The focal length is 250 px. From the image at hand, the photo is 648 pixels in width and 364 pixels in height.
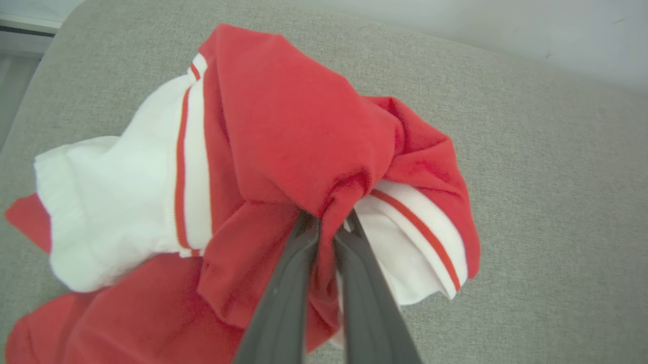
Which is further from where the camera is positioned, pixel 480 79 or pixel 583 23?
pixel 583 23

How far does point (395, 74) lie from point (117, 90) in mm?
219

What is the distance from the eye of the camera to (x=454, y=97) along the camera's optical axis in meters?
0.21

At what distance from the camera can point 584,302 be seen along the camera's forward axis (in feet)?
0.58

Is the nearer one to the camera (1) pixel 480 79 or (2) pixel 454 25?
(1) pixel 480 79

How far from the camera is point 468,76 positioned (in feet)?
0.72

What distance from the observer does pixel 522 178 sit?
0.19m

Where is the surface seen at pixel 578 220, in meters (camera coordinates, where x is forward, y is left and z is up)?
(0.192, -0.209, -0.037)

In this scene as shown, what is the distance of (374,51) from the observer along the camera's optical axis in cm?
21.4

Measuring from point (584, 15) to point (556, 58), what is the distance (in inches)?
3.22

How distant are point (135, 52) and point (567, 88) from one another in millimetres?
399

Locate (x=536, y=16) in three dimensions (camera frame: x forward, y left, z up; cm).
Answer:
(31.6, -28.9, 21.3)

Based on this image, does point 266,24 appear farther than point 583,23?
No

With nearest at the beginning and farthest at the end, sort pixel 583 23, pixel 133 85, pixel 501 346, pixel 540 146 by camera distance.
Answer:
pixel 501 346
pixel 133 85
pixel 540 146
pixel 583 23

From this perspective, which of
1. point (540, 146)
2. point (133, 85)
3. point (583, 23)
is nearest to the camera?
point (133, 85)

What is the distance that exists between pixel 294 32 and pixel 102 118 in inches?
6.43

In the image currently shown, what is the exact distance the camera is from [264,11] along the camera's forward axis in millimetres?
218

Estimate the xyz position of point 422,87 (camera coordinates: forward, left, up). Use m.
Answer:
(0.207, -0.084, 0.073)

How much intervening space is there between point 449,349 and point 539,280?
8.6 centimetres

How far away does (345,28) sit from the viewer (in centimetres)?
22.2

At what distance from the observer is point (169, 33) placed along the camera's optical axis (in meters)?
0.20

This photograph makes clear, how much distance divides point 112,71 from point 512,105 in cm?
33.6

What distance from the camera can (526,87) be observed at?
0.743 ft
